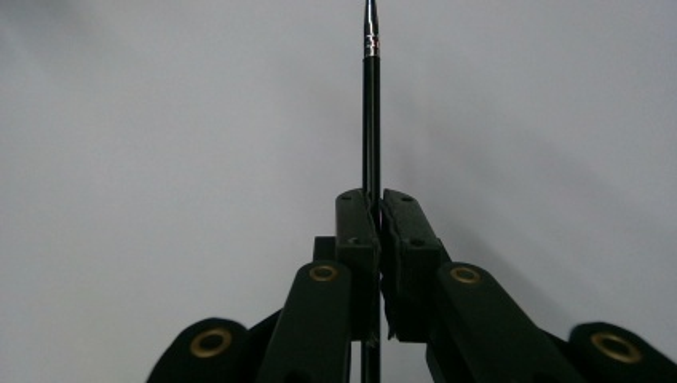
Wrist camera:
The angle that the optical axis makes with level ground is 69°.
